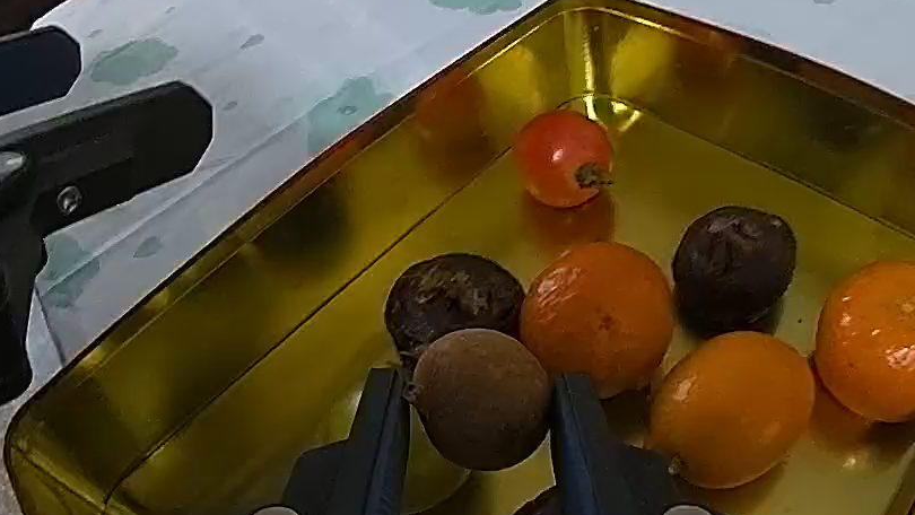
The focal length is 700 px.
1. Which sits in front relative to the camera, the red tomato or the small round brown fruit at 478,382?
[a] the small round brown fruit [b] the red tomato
a
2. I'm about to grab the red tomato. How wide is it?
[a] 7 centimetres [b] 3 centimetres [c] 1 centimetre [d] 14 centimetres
b
